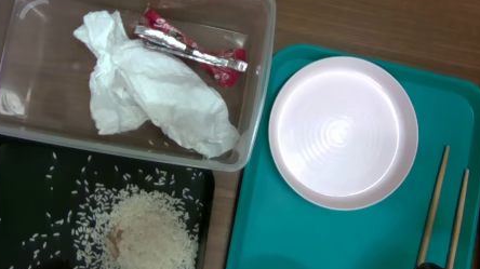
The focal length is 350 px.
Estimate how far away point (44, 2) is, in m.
0.418
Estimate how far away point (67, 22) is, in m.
0.421
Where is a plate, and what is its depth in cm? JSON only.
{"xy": [343, 118], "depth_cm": 44.4}
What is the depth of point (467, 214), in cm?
45.2
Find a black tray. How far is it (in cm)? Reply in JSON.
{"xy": [28, 199], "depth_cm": 40.8}
